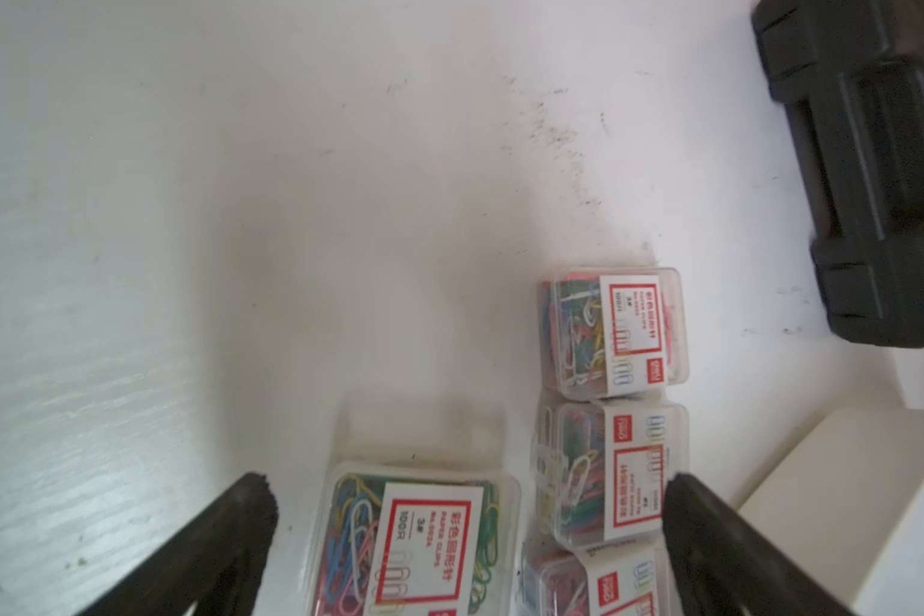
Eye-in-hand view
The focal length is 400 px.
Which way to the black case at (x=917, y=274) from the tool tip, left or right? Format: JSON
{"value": "right"}

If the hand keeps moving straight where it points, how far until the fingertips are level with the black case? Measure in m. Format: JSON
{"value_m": 0.146}

